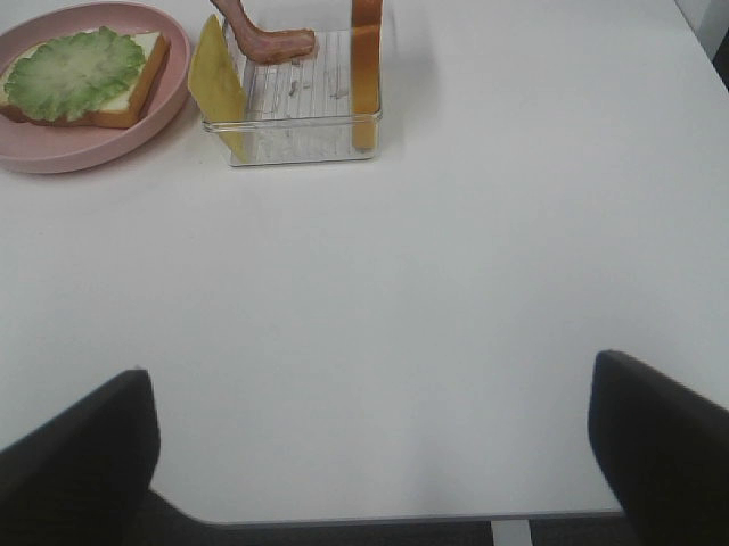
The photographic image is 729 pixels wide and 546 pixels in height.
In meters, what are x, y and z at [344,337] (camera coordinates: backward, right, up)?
(-0.361, -0.013, -0.054)

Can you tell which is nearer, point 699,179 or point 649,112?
point 699,179

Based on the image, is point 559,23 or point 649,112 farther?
point 559,23

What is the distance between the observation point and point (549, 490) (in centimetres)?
30.4

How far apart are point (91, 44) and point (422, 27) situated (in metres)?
0.296

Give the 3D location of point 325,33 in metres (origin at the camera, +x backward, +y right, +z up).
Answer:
(-0.542, -0.037, 0.208)

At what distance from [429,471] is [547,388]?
0.084 metres

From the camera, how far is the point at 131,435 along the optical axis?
0.352 feet

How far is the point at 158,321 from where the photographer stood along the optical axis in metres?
0.377

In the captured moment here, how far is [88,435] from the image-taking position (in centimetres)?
9.3

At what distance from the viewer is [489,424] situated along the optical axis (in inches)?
12.80

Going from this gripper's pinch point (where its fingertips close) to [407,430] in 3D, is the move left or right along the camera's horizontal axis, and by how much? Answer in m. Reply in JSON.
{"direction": "right", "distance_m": 0.024}

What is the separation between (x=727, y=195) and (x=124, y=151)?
1.471 ft

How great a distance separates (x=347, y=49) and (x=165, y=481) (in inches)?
15.29

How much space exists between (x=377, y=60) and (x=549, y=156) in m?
0.154

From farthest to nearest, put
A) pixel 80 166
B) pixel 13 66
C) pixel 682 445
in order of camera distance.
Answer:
pixel 13 66 > pixel 80 166 > pixel 682 445

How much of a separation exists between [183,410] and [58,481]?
272mm

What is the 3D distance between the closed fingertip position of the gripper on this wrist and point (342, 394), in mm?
227

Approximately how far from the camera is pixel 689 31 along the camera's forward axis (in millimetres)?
506

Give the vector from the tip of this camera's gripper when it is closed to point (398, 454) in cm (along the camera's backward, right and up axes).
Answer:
(-19.9, 1.8, -8.2)

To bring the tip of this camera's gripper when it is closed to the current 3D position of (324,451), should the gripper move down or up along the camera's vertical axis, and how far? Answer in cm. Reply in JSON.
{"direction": "down", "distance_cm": 8.1}

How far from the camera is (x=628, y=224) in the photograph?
1.298 ft

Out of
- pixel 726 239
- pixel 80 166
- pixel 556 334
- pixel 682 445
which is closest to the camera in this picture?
pixel 682 445

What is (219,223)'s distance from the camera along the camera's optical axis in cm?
42.0

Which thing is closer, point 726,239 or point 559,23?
point 726,239

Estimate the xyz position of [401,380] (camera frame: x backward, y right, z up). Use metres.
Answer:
(-0.343, 0.022, -0.077)

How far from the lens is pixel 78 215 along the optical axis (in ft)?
1.422
